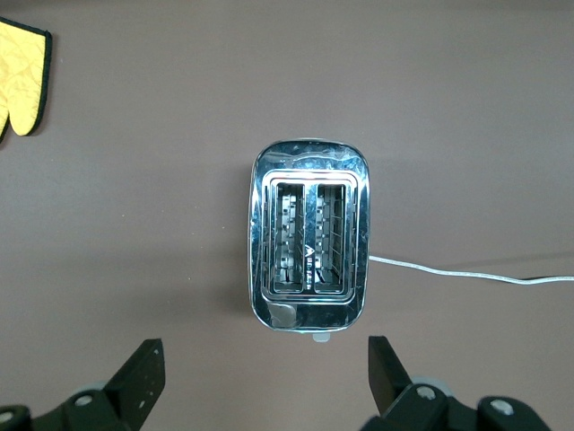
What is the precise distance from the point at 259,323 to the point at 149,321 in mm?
198

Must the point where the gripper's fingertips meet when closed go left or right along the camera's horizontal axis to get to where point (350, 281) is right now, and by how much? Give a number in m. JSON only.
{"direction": "right", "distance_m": 0.091}

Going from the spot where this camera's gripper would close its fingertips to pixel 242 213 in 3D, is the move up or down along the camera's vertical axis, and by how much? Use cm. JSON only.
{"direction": "up", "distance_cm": 6.6}

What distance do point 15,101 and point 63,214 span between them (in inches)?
8.04

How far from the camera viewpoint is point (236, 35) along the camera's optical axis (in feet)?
1.995

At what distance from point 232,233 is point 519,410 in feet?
1.805

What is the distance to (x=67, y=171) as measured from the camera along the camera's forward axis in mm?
606

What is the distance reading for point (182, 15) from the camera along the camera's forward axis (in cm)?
60.5

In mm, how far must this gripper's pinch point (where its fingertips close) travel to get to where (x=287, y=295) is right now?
290

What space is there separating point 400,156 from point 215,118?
33.5cm

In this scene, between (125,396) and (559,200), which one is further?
(559,200)

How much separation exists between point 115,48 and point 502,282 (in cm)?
81.2

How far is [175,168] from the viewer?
612 millimetres

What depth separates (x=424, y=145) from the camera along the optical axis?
0.619m

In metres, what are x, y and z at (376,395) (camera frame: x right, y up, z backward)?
(0.034, -0.070, -0.136)

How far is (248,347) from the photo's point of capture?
0.626 metres

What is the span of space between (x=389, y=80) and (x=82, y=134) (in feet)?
1.807

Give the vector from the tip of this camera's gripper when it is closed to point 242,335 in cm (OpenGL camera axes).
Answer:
(-7.3, -15.4, -46.1)

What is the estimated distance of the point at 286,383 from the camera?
63.0cm

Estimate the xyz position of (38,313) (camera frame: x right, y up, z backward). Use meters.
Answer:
(-0.448, -0.173, -0.613)

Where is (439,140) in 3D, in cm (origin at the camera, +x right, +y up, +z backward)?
(26.9, 13.7, -61.9)

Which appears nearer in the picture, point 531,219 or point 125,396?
point 125,396

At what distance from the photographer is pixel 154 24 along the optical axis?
60.5 centimetres

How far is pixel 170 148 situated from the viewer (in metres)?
0.611
